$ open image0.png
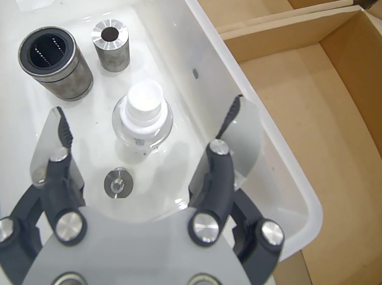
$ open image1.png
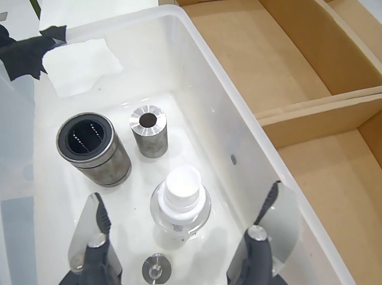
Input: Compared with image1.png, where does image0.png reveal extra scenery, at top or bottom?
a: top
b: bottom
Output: b
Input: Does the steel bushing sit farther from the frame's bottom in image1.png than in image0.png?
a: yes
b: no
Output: b
